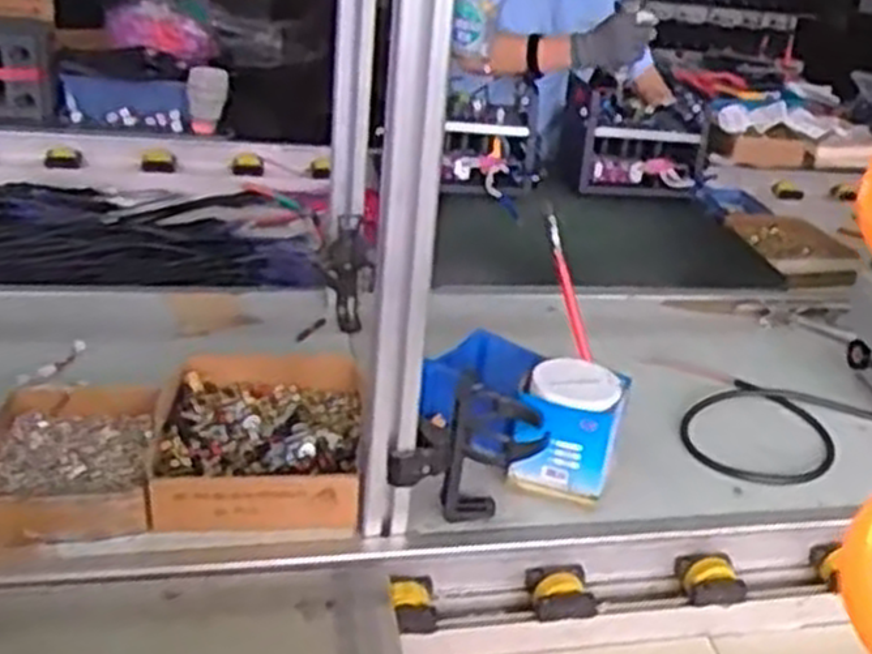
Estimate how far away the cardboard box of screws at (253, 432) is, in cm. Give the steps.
Opposite edges: (152, 446), (359, 446)
Physical span ≈ 19.8 cm
Span in the image = 359 - 152 = 207 px
Focal length ≈ 1010 px
Distance from the camera = focal length × physical span / span in the image = 1010 × 19.8 / 207 = 96.6 cm
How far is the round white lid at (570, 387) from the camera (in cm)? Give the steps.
Opposite edges: (531, 373), (622, 394)
Physical span ≈ 9.1 cm
Span in the image = √((622 - 531)² + (394 - 373)²) = 93 px
Distance from the camera = focal length × physical span / span in the image = 1010 × 9.1 / 93 = 98.8 cm
